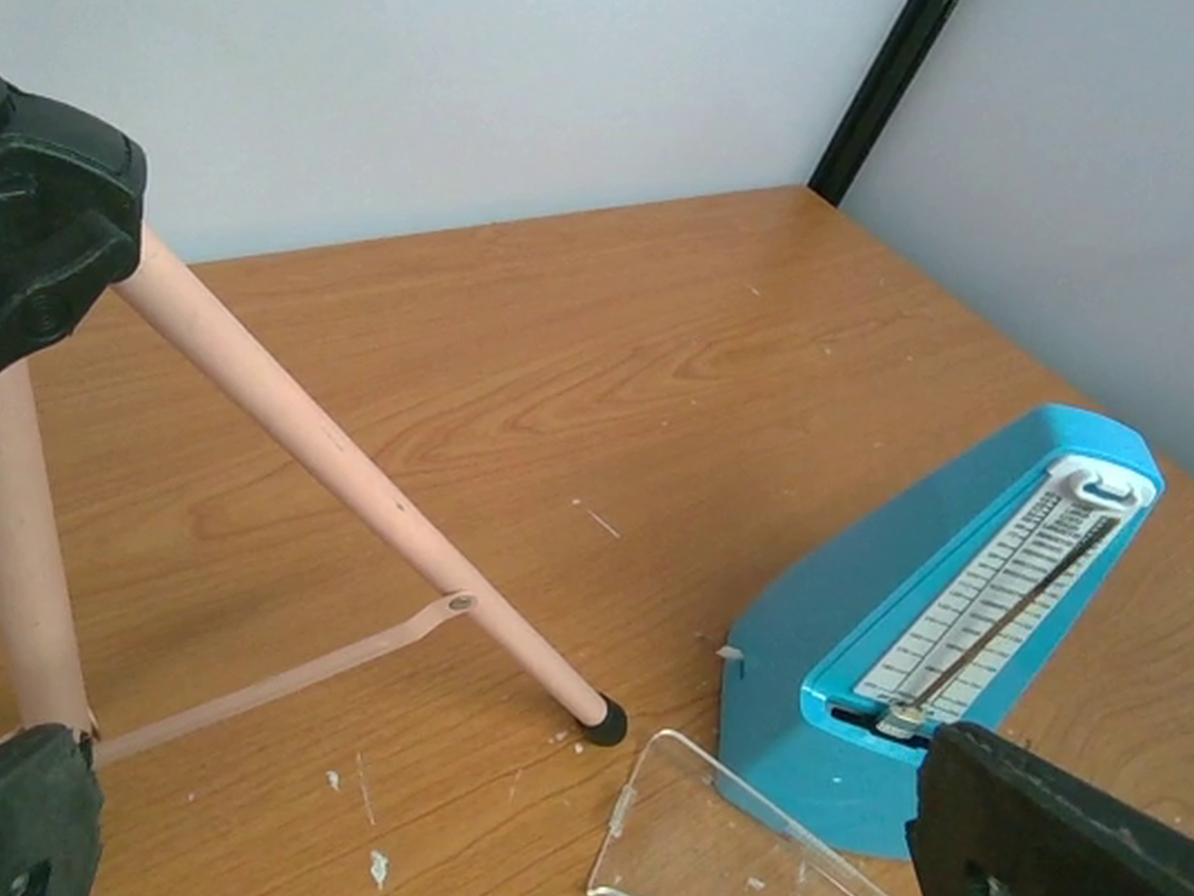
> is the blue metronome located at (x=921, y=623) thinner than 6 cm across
No
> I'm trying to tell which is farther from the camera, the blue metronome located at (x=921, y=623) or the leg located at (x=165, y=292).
The blue metronome
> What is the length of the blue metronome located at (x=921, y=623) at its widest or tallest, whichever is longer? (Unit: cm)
19.1 cm
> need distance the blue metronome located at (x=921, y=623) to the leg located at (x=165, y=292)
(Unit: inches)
10.7 in
